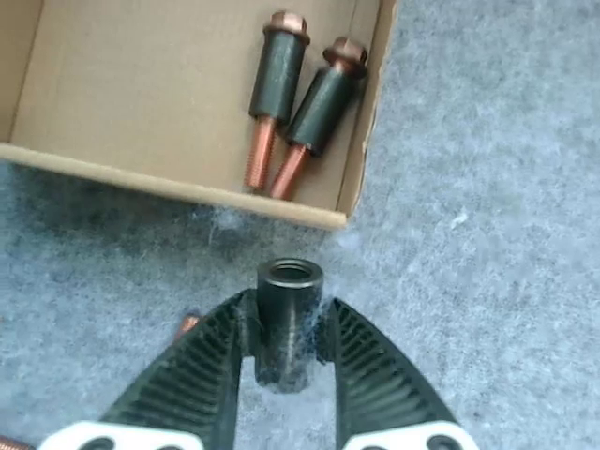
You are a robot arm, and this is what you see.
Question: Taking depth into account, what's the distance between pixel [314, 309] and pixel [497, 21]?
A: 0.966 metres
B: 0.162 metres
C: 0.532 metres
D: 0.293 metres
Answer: B

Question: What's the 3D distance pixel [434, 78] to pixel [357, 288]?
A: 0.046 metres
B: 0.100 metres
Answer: B

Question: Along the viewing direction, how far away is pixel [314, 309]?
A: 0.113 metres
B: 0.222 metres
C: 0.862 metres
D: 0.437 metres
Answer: A

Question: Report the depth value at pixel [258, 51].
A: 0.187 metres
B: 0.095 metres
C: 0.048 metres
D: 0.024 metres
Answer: A

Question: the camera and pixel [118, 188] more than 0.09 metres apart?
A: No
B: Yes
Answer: B

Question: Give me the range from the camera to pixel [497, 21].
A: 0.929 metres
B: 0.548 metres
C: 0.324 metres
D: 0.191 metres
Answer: D

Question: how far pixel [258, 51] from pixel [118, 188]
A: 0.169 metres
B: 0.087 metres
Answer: B

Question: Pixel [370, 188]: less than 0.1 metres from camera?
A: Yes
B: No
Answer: B

